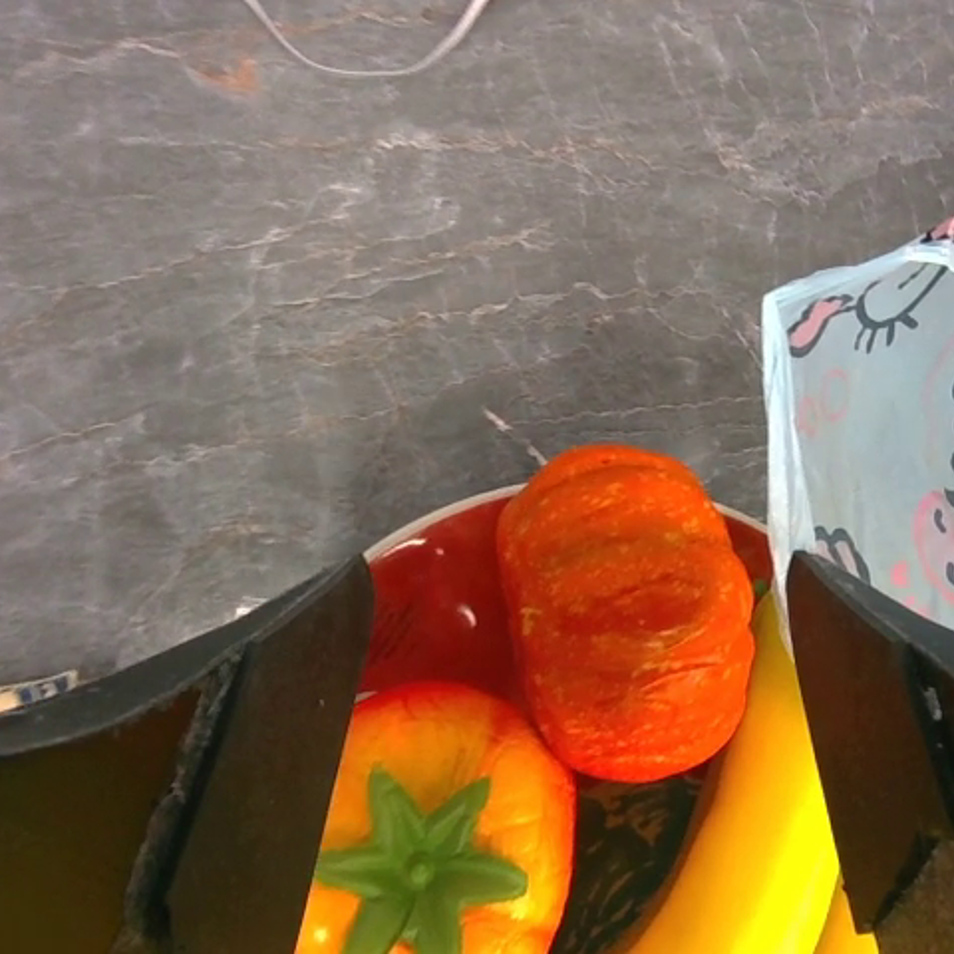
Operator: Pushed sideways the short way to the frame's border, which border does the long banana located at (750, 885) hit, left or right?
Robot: Right.
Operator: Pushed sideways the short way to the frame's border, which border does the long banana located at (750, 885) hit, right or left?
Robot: Right.
